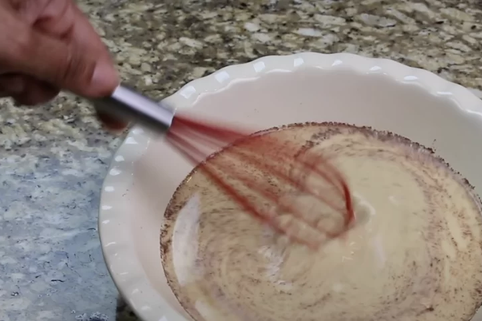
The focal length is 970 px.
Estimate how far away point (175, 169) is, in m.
0.586
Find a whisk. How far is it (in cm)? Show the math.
Position in the image: (252, 170)
Edges: (112, 93), (350, 223)
Apparent size = √((350 - 112)² + (223 - 93)²) = 271 px
Real size ≈ 16.6 cm
Distance = focal length · real size / apparent size = 970 · 16.6 / 271 = 59.4 cm
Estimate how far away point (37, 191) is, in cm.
60.4
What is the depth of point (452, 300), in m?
0.536
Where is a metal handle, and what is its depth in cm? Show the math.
Position in the image: (135, 108)
Edges: (93, 99), (172, 120)
Apparent size = √((172 - 93)² + (120 - 99)²) = 82 px
Real size ≈ 4.3 cm
Distance = focal length · real size / apparent size = 970 · 4.3 / 82 = 50.9 cm
